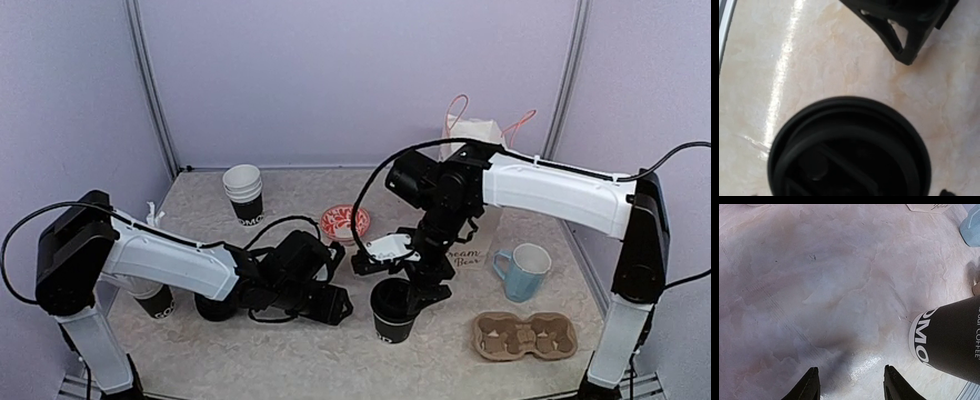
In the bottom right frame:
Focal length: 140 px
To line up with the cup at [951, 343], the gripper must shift right.
